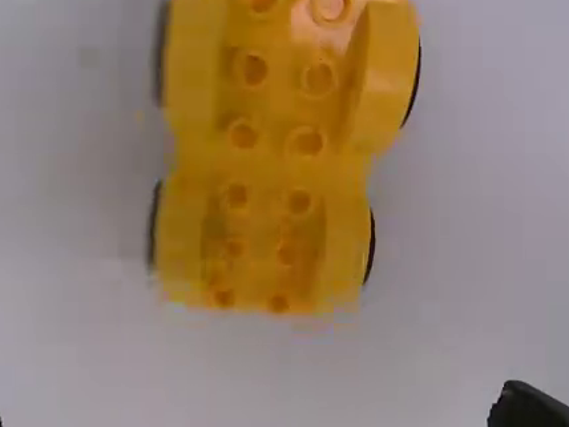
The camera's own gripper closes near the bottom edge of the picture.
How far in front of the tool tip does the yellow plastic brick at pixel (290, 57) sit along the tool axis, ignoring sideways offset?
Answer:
About 6.2 cm.
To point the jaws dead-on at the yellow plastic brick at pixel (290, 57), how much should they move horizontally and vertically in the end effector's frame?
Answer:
Right: 1.2 cm / up: 5.3 cm.
